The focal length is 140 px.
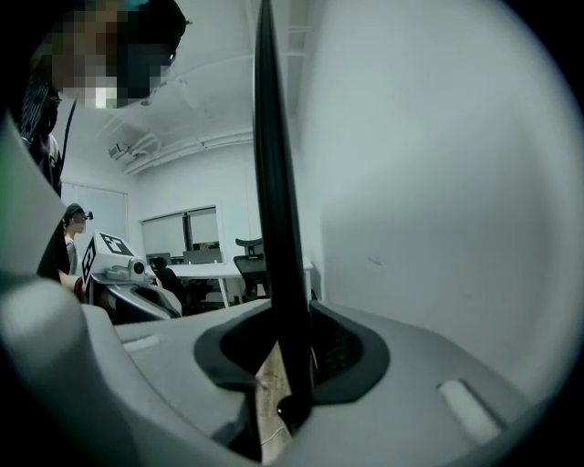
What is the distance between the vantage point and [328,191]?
47.56 inches

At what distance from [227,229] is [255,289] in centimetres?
122.6

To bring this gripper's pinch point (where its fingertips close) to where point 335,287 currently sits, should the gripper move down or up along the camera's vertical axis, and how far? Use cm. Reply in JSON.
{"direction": "down", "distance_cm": 46.2}

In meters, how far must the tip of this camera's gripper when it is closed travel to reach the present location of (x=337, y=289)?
1.253

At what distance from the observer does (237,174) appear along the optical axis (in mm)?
2232

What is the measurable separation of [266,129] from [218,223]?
249.9cm

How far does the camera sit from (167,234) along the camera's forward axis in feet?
7.510

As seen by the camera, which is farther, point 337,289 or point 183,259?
point 183,259

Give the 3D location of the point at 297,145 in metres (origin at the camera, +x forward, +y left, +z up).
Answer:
(2.270, -0.091, 1.615)

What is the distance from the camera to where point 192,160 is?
7.091ft

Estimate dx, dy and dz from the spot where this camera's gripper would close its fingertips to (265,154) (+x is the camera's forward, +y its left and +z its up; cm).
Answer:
(-1.2, 1.3, 11.3)

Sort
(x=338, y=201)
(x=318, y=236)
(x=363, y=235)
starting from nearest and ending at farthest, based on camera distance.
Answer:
1. (x=363, y=235)
2. (x=338, y=201)
3. (x=318, y=236)

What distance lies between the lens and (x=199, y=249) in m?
2.324

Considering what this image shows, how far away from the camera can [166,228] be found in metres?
2.281

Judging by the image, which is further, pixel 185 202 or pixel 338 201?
pixel 185 202

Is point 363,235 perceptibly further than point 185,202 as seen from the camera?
No

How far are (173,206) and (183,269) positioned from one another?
131.7cm

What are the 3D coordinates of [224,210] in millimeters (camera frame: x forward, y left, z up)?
(2251, 1201, 415)

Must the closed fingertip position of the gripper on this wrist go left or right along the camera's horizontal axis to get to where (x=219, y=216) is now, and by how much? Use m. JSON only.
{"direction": "left", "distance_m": 1.274}

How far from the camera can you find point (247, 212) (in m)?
2.268

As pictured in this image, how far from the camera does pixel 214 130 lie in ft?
7.458

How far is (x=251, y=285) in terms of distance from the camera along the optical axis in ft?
5.228

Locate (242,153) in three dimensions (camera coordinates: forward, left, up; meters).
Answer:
(2.212, 0.913, 1.451)

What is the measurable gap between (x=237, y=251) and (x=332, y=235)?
169.7cm

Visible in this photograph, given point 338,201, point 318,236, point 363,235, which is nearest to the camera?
point 363,235

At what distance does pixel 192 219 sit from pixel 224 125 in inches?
78.82

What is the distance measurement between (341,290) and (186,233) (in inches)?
109.83
